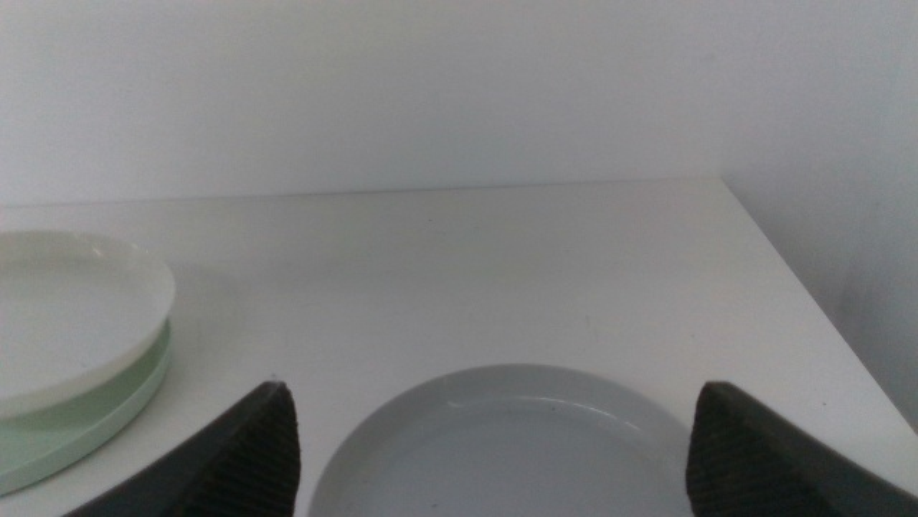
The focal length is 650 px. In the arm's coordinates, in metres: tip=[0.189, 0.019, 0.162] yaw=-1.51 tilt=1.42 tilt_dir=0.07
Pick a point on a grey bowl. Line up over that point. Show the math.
Grey bowl: at (502, 445)
Going straight down, the gripper lands: below the picture
Offset right in the picture ≈ 0.010 m
Offset up in the picture ≈ 0.164 m
Picture right, in the arm's axes = (cos(yaw), sin(yaw)) = (cos(-1.51), sin(-1.51)) = (0.061, -0.998)
Picture up, in the arm's axes = (-sin(yaw), cos(yaw)) = (0.998, 0.061)
Move = offset right × picture right + offset up × picture up = 0.010 × (0.061, -0.998) + 0.164 × (0.998, 0.061) = (0.164, 0.000) m
Goal = tip + move = (0.189, 0.019) + (0.164, 0.000) = (0.353, 0.019) m
Length of the move = √(0.164² + 0.000²) = 0.164 m
Lined up before moving (within 0.02 m)? 0.164 ≥ 0.02, so no
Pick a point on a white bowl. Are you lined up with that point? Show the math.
White bowl: at (65, 308)
Going straight down, the gripper lands: below the picture
Offset right in the picture ≈ -0.293 m
Offset up in the picture ≈ 0.295 m
Picture right, in the arm's axes = (cos(yaw), sin(yaw)) = (cos(-1.51), sin(-1.51)) = (0.061, -0.998)
Picture up, in the arm's axes = (-sin(yaw), cos(yaw)) = (0.998, 0.061)
Move = offset right × picture right + offset up × picture up = -0.293 × (0.061, -0.998) + 0.295 × (0.998, 0.061) = (0.277, 0.310) m
Goal = tip + move = (0.189, 0.019) + (0.277, 0.310) = (0.466, 0.329) m
Length of the move = √(0.277² + 0.310²) = 0.416 m
Lined up (within 0.02 m)? 0.416 ≥ 0.02, so no
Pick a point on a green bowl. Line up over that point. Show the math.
Green bowl: at (72, 418)
Going straight down, the gripper lands: below the picture
Offset right in the picture ≈ -0.233 m
Offset up in the picture ≈ 0.190 m
Picture right, in the arm's axes = (cos(yaw), sin(yaw)) = (cos(-1.51), sin(-1.51)) = (0.061, -0.998)
Picture up, in the arm's axes = (-sin(yaw), cos(yaw)) = (0.998, 0.061)
Move = offset right × picture right + offset up × picture up = -0.233 × (0.061, -0.998) + 0.190 × (0.998, 0.061) = (0.175, 0.244) m
Goal = tip + move = (0.189, 0.019) + (0.175, 0.244) = (0.364, 0.263) m
Length of the move = √(0.175² + 0.244²) = 0.300 m
Lined up before moving (within 0.02 m)? 0.300 ≥ 0.02, so no
